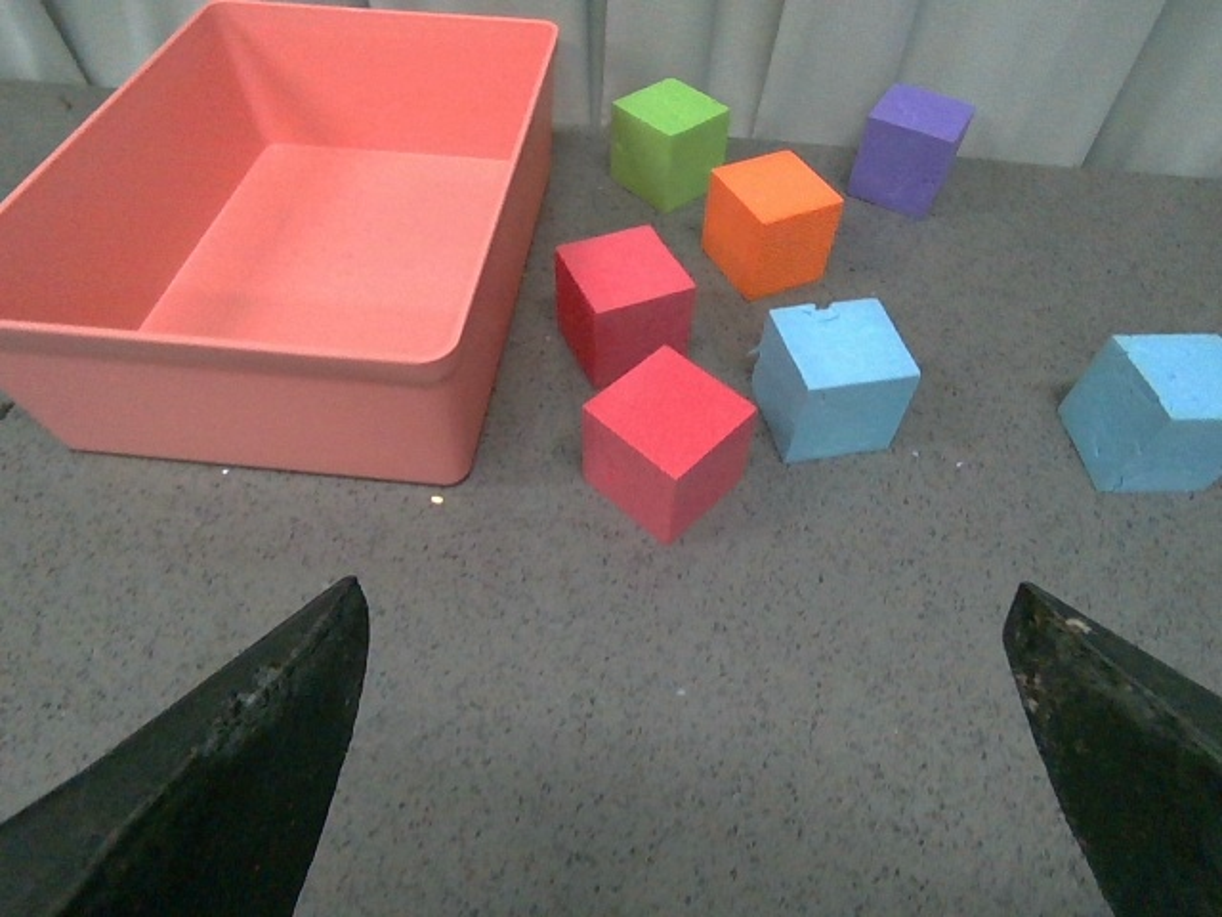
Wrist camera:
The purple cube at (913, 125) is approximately 6.2 cm in width.
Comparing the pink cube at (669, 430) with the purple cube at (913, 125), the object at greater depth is the purple cube.
